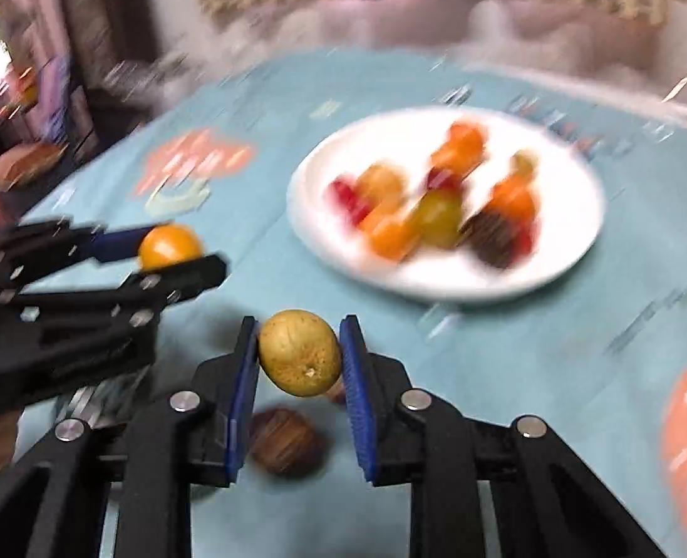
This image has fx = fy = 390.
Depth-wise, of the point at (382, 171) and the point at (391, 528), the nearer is the point at (391, 528).
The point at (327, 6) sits 999 millimetres from the camera.
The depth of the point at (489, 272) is 256 millimetres.
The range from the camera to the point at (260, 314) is 262 millimetres.
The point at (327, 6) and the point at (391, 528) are 1292 millimetres apart.
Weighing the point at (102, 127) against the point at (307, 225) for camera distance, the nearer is the point at (307, 225).
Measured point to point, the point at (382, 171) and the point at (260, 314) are 150 millimetres apart.
